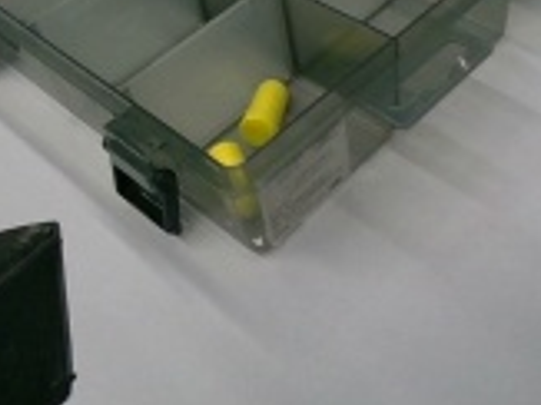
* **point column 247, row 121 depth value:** 0.232 m
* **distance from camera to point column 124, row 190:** 0.227 m
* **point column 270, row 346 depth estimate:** 0.194 m
